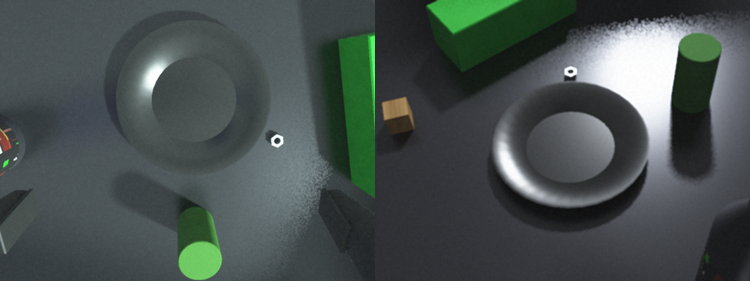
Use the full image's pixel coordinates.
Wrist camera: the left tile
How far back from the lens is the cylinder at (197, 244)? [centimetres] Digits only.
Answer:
31.3
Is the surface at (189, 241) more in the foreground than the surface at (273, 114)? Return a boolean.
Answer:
true
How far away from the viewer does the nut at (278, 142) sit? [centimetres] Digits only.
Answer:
36.9
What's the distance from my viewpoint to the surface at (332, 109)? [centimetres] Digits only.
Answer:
36.6
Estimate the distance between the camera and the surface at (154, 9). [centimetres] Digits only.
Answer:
33.6
